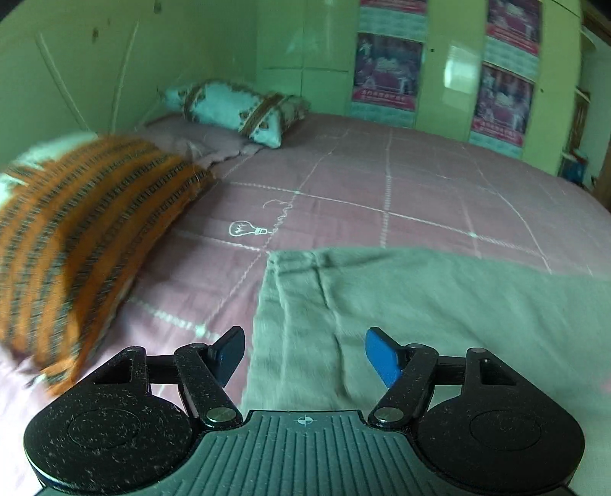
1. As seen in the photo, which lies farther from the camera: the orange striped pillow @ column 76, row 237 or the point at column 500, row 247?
point at column 500, row 247
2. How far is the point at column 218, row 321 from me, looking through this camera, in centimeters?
27.6
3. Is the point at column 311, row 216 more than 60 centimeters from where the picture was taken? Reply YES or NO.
NO
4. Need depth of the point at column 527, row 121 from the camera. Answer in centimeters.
120.2
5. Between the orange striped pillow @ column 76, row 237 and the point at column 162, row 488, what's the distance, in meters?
0.280
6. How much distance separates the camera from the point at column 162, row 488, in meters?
0.036
